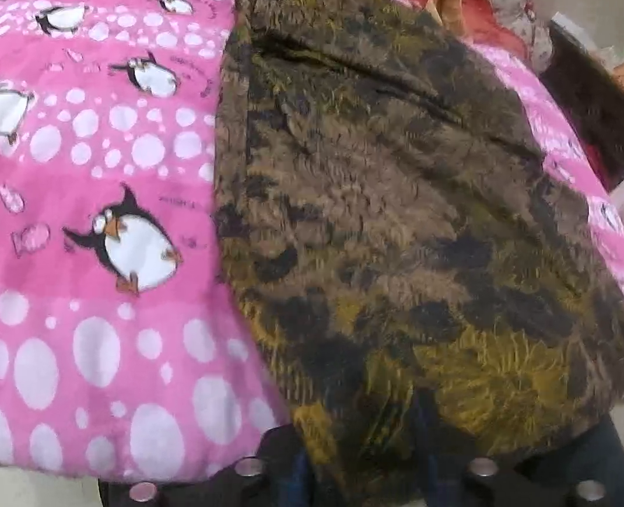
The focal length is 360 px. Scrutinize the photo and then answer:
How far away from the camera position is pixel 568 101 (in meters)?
1.099

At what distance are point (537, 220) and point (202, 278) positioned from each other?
1.049 ft

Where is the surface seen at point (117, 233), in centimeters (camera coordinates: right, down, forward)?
(-8.3, -1.1, 13.6)

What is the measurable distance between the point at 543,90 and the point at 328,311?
833 millimetres

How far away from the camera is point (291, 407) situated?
112 mm

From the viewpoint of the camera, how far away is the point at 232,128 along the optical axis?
0.638 feet

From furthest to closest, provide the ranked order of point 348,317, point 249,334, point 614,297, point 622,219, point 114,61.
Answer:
point 622,219, point 614,297, point 114,61, point 348,317, point 249,334

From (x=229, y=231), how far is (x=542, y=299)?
0.657ft

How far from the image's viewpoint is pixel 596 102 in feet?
3.260

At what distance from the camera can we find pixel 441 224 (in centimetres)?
21.8

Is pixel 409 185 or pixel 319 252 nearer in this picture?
pixel 319 252

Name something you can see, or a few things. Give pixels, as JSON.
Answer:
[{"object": "pink penguin blanket", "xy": [52, 217]}]

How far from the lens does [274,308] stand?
0.141 metres

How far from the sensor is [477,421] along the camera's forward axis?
5.07 inches

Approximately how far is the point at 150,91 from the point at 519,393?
273 mm

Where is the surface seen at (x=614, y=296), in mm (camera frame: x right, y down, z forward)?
(341, 37, 299)

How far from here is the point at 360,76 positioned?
29.4cm

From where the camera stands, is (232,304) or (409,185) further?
(409,185)
